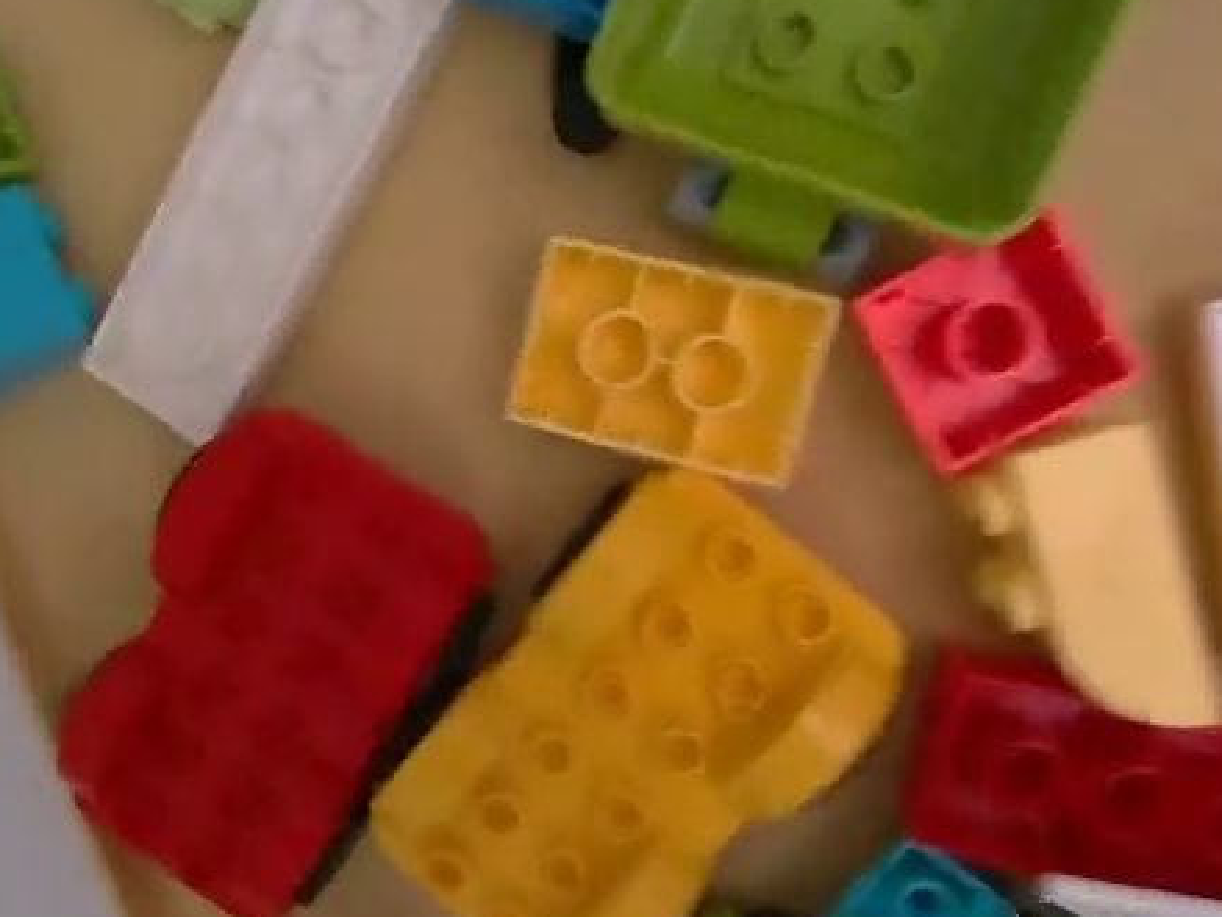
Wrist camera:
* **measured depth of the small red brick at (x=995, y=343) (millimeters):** 174
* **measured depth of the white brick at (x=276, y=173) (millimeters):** 201
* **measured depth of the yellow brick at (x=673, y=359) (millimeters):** 182
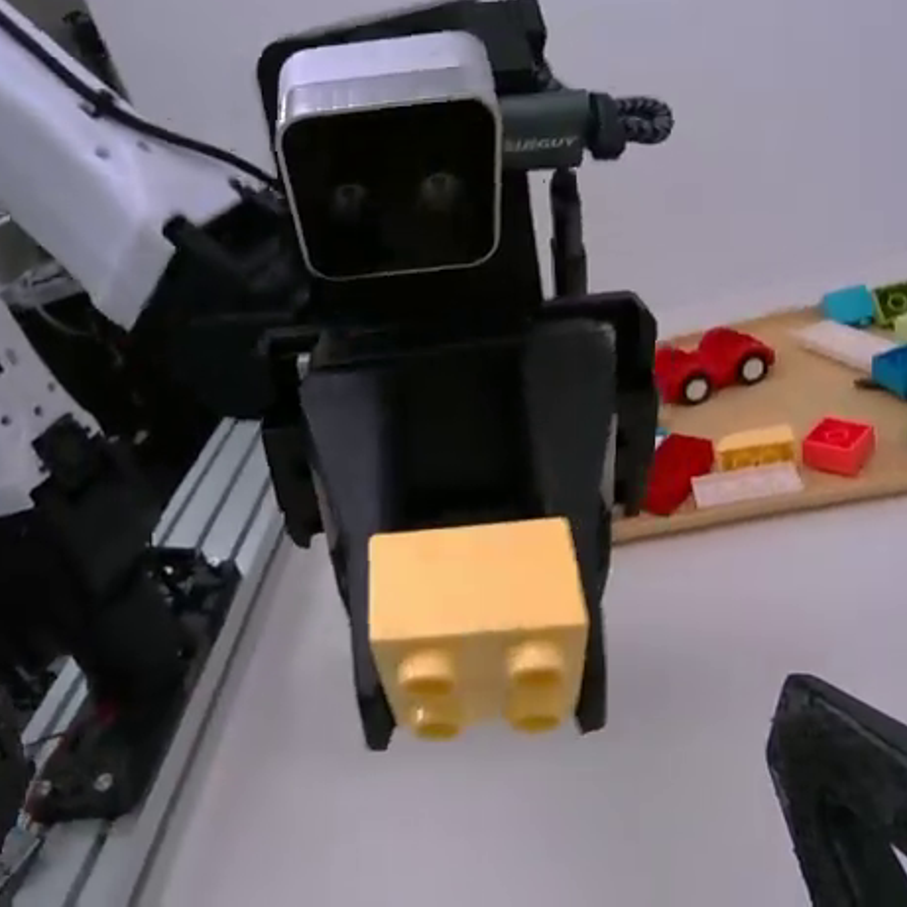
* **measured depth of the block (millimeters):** 114
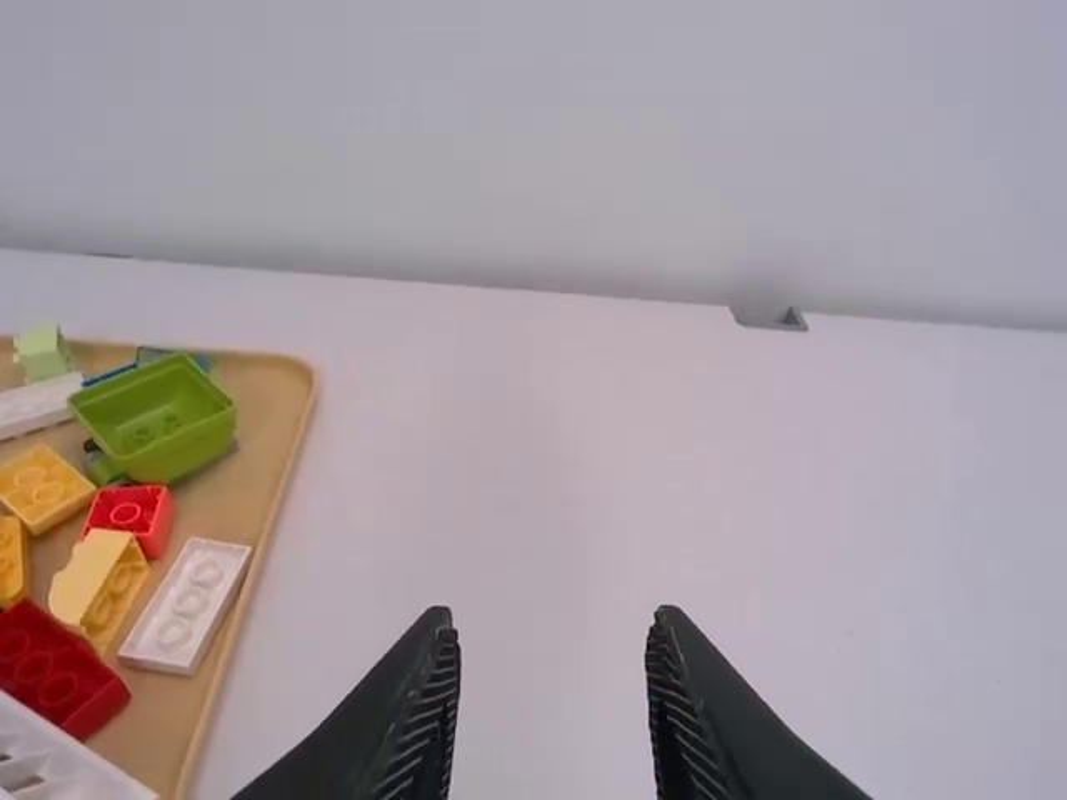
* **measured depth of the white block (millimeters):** 307
